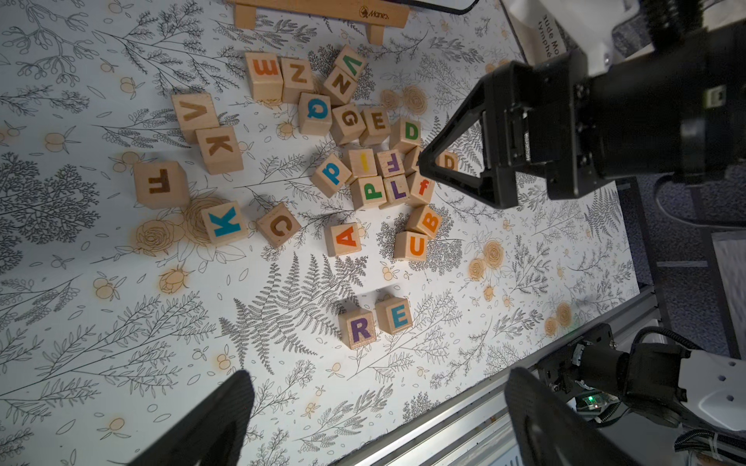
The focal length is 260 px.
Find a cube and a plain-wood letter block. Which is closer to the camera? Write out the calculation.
Cube: pixel (278, 225), depth ~ 24.4 cm
Plain-wood letter block: pixel (161, 186), depth ~ 21.1 cm
Comparison: 21.1 < 24.4
Answer: plain-wood letter block
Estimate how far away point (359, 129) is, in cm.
29.1
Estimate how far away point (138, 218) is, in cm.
22.6
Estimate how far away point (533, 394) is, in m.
0.075
